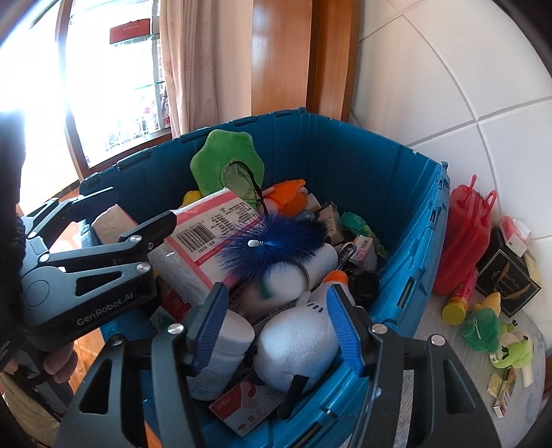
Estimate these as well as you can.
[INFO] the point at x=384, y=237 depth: 515 millimeters.
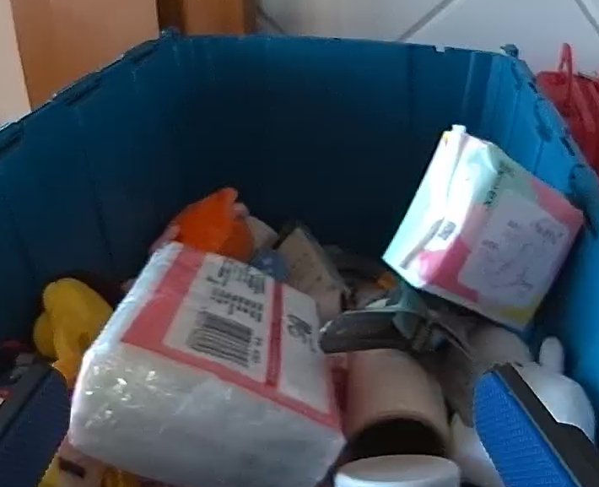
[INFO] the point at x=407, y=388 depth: 200 millimeters.
